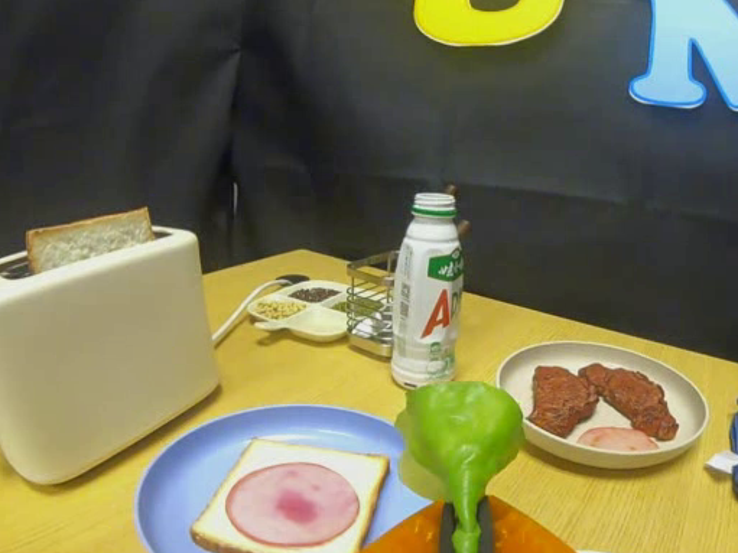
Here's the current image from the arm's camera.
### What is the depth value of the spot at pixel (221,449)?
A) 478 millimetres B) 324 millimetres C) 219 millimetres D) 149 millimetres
B

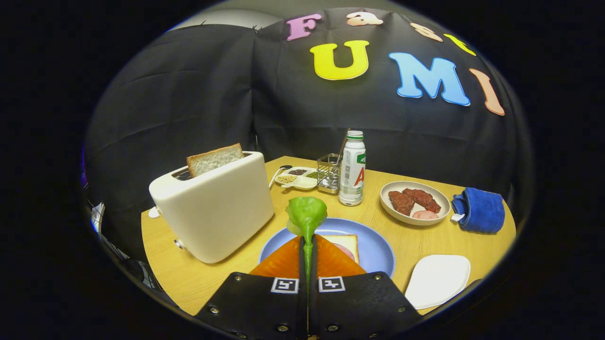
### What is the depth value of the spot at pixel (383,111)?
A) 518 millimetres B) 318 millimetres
A

